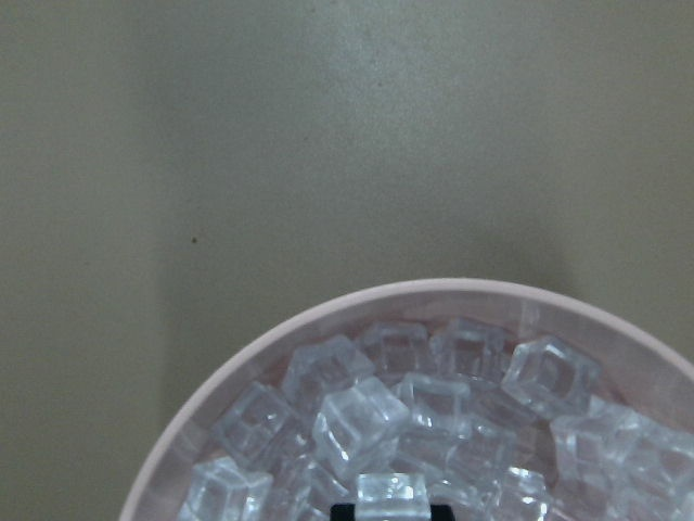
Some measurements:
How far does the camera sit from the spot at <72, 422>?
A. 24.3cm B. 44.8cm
A
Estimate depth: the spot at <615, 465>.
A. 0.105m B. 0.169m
B
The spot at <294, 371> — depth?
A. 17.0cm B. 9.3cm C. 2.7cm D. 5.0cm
A
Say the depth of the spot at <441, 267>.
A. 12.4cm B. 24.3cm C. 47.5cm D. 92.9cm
B
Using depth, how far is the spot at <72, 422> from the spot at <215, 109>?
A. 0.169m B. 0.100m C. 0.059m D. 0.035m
A
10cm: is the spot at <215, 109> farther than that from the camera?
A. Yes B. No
A
